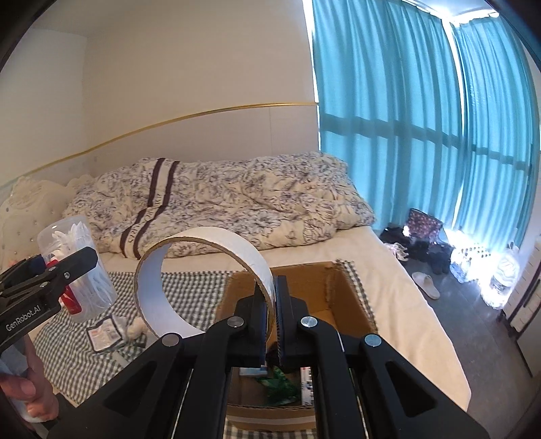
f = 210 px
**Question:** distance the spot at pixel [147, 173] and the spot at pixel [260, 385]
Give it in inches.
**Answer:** 44.9 in

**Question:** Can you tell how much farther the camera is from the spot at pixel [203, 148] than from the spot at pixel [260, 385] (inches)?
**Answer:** 41.2 in

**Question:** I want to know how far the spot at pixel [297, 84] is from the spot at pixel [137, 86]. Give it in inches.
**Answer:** 49.5 in

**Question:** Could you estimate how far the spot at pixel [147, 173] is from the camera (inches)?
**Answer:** 39.7 in

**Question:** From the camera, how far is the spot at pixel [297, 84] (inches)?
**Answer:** 46.1 in

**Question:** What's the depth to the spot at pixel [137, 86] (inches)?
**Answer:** 44.3 in

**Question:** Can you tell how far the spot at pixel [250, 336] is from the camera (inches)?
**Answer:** 3.0 in

